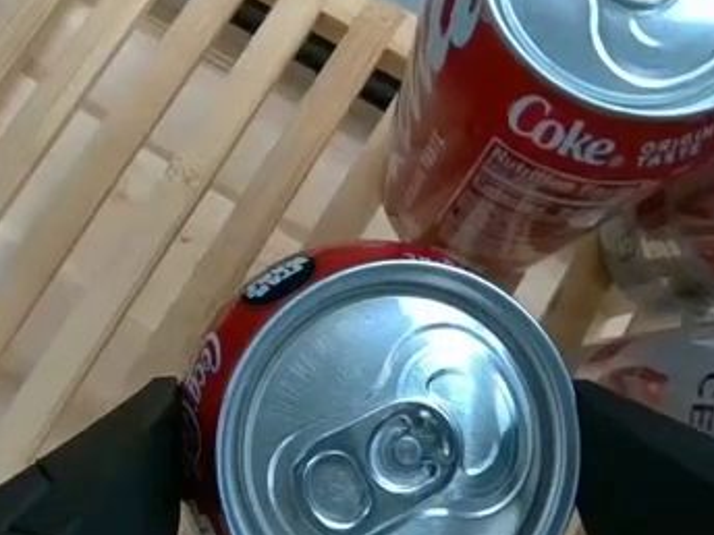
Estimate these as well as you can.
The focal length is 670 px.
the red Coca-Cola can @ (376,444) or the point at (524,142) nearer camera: the red Coca-Cola can @ (376,444)
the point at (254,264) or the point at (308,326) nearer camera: the point at (308,326)
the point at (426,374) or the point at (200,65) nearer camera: the point at (426,374)
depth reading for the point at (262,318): 9.4cm
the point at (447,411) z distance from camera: 9.5cm
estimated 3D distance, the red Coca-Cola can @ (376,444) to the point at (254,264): 14.7cm
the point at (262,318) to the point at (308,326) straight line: 0.7cm
